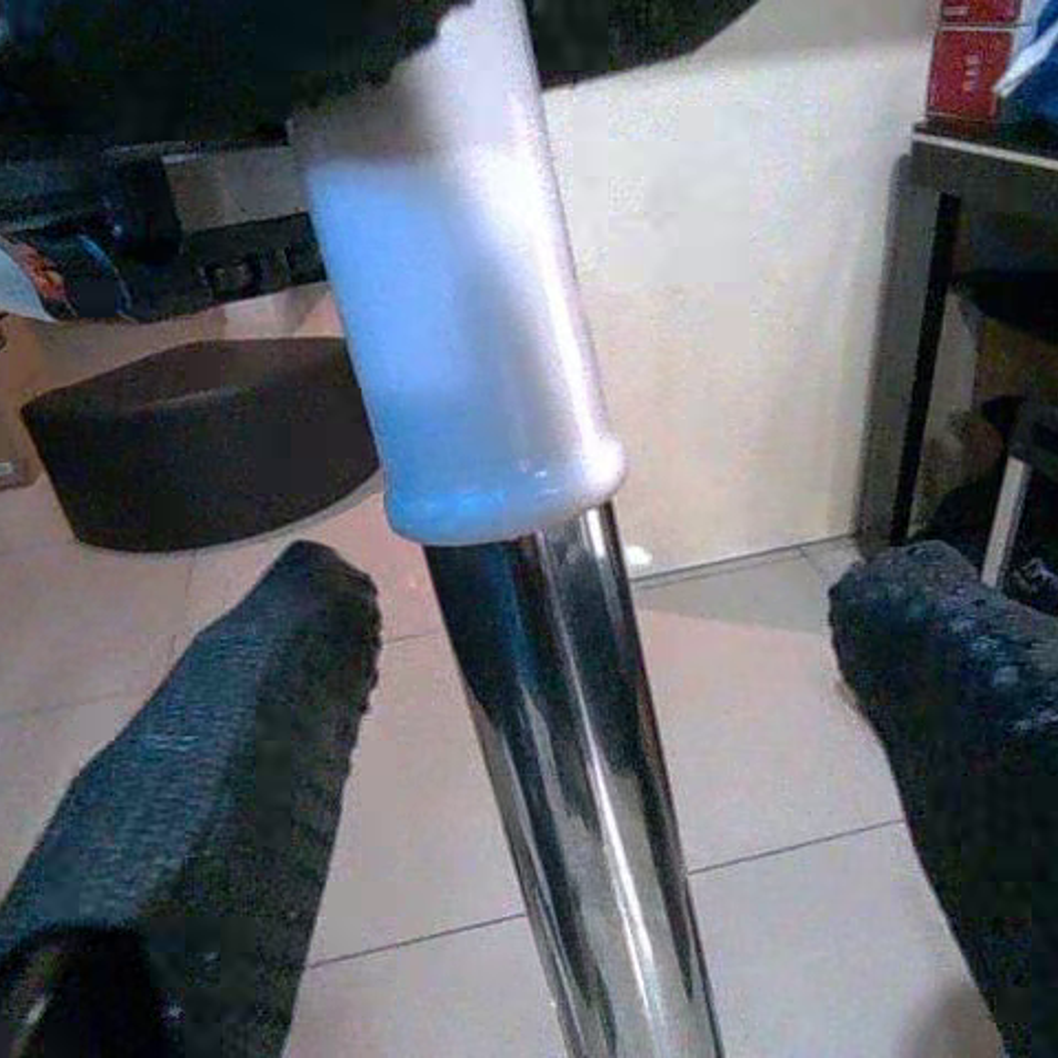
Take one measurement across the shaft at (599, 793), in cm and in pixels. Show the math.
Physical size ≈ 2.2 cm
Opposite edges: (501, 814), (666, 780)
Apparent size = √((666 - 501)² + (814 - 780)²) = 168 px
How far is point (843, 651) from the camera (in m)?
0.102
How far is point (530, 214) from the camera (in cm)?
8.2
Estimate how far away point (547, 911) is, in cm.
11.4
